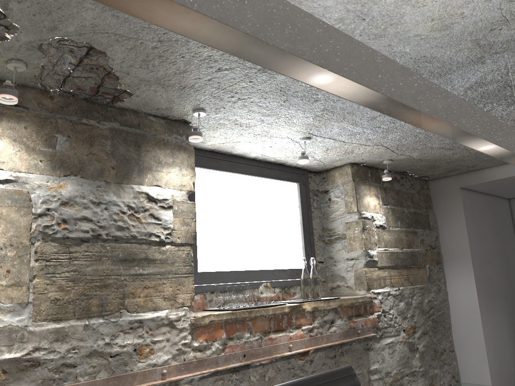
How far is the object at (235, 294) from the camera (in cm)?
272.5
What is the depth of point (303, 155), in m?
2.958
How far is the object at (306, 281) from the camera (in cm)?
312.8
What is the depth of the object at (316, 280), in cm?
319.1
